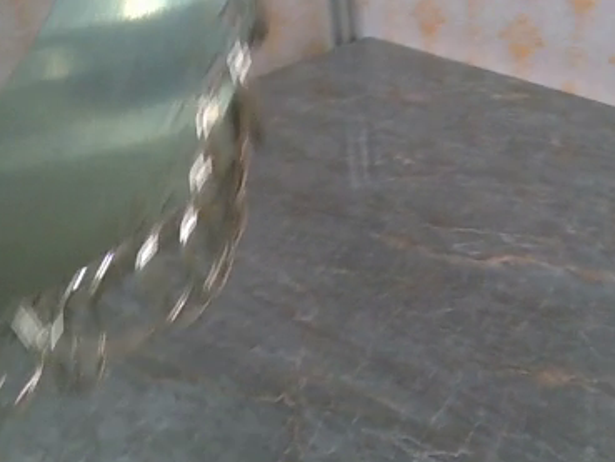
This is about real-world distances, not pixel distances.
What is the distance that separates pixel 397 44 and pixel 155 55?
2.526 feet

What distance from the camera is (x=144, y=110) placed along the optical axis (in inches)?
5.07

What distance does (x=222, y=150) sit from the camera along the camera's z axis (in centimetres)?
11.9

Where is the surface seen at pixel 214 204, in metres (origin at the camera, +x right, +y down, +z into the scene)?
(-0.017, -0.005, 0.123)

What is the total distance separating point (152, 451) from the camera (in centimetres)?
35.3

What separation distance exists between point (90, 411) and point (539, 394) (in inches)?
10.06

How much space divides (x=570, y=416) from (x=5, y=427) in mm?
316

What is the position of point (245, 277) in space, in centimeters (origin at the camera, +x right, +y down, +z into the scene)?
(-4.3, 3.4, 47.1)

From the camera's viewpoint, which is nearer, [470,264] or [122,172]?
[122,172]

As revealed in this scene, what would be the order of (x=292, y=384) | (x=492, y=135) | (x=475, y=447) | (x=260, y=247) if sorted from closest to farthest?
(x=475, y=447) < (x=292, y=384) < (x=260, y=247) < (x=492, y=135)

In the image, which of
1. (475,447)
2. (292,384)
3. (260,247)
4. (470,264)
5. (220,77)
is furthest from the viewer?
(260,247)

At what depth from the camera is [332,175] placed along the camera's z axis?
58.0cm

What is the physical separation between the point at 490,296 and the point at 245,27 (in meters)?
0.341

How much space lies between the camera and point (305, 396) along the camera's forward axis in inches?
14.54

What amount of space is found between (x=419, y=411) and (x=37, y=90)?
0.269 meters

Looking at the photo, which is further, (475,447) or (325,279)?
(325,279)

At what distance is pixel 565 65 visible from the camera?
679 mm

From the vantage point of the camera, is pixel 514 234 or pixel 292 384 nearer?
pixel 292 384

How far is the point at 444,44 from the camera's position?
31.83 inches

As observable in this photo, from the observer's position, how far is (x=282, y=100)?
73.8cm

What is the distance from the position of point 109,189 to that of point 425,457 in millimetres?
246

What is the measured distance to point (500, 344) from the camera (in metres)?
0.381

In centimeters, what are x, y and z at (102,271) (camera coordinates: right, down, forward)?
(-4.3, 0.8, 14.0)
